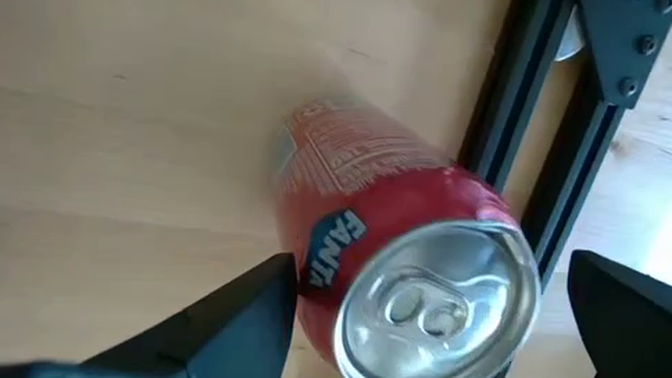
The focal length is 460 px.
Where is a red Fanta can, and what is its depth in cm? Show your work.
Pixel: (395, 277)
Opposite edges: (319, 354), (452, 164)
Apparent span = sqrt((452 - 319)**2 + (354 - 164)**2) = 232 px
Actual span ~ 5.7 cm
Distance from the camera = focal length * actual span / apparent span = 460 * 5.7 / 232 = 11.3 cm
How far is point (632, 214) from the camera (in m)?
0.29
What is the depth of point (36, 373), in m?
0.04
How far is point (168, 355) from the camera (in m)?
0.06
